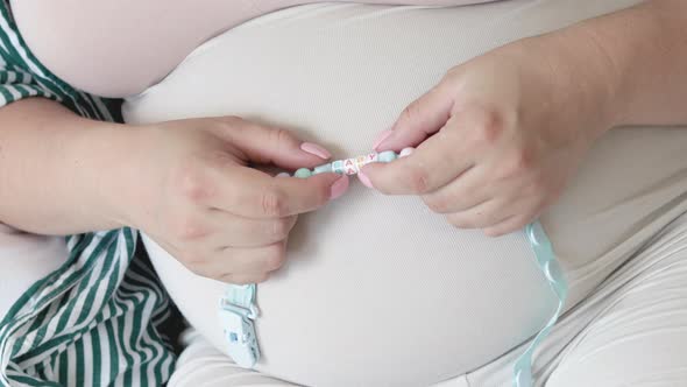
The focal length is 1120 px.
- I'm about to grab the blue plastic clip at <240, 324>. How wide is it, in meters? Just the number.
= 0.017
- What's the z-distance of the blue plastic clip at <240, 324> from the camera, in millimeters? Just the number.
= 623
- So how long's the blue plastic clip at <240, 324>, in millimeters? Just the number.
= 46
